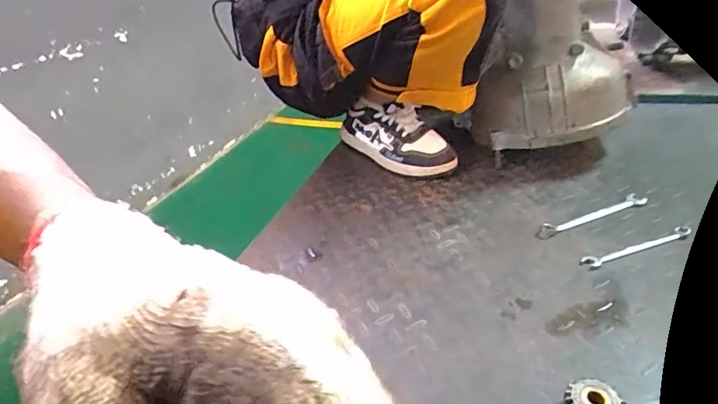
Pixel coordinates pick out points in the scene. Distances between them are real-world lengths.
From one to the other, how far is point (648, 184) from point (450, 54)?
1.255 ft

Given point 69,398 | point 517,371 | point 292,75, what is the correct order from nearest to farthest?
point 69,398 < point 517,371 < point 292,75

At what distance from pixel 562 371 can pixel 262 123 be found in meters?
2.330

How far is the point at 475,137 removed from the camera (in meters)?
0.895

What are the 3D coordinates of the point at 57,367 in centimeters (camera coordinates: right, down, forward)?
(-8.3, 4.6, 13.8)

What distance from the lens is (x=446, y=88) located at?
701 mm

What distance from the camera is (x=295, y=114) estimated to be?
2.774 metres

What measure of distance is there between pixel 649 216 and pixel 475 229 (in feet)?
0.770

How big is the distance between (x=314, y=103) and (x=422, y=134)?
0.728ft

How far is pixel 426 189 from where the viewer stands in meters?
0.814

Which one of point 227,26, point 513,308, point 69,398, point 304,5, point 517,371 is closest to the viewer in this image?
point 69,398

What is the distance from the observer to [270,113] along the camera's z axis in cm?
261.1

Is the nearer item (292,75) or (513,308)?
(513,308)

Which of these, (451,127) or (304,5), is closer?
(304,5)

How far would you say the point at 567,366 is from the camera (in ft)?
1.635

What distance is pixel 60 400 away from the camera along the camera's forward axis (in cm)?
13.3

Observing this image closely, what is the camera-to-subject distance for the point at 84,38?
2000 millimetres

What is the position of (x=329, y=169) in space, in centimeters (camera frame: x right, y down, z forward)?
(-5.4, -6.0, 93.0)

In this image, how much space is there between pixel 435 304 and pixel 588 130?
40.5 cm

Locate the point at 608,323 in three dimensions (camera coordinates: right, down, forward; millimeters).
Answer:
(268, 130, 539)

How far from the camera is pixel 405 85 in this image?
2.342ft

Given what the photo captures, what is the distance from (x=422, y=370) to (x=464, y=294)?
122mm

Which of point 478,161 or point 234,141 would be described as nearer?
point 478,161
